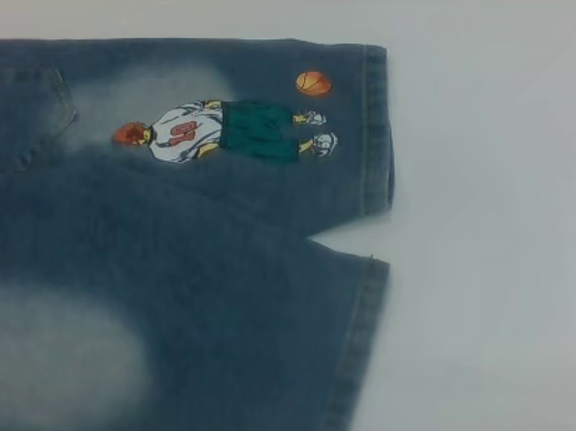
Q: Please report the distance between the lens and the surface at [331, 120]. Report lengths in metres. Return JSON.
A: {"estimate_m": 0.641}
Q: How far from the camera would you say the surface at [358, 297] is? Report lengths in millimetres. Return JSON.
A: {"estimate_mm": 526}
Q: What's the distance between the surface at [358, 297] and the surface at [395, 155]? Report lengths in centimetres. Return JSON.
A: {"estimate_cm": 13.1}
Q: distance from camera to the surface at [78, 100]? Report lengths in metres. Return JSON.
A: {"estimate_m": 0.685}
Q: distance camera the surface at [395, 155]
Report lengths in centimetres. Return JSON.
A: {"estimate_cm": 61.2}
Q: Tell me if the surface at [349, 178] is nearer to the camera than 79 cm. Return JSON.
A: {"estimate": true}
